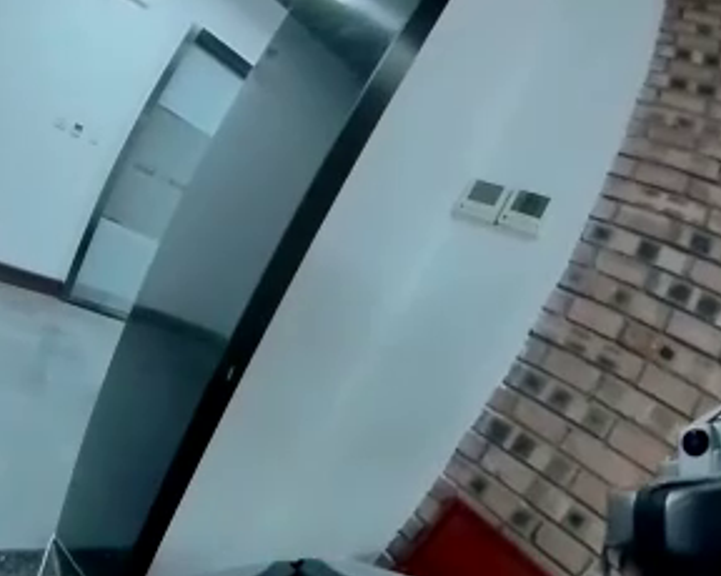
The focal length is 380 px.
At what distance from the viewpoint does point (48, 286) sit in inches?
102.34

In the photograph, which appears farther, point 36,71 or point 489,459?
point 36,71

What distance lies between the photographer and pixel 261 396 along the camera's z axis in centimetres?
60.1

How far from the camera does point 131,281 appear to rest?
319.5 cm

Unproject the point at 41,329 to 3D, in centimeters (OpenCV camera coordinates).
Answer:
(-214.8, 17.8, 203.2)

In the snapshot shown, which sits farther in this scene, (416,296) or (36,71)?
(36,71)

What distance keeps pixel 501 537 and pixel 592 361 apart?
1.326ft

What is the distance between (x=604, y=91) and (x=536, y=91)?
205 millimetres

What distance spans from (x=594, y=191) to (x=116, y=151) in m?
3.37

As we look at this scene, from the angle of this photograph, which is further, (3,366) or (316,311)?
(3,366)

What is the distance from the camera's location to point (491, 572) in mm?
636

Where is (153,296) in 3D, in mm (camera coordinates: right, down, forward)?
(-435, 4, 736)

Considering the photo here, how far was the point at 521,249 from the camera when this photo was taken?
710 millimetres

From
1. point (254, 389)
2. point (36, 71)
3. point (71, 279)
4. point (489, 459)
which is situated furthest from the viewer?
point (71, 279)

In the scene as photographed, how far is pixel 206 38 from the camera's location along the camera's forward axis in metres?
3.13

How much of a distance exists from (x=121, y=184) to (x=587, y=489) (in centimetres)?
364.8

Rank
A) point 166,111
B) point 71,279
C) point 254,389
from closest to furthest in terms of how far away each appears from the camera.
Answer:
1. point 254,389
2. point 71,279
3. point 166,111

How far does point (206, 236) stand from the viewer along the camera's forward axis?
26.38 inches

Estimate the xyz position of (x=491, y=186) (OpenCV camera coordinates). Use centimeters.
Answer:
(26.6, -21.0, 78.1)

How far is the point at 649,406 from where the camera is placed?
0.63 meters

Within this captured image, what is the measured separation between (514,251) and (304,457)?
0.58 metres

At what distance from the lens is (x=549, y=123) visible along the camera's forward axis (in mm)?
788

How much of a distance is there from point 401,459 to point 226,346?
0.41 meters
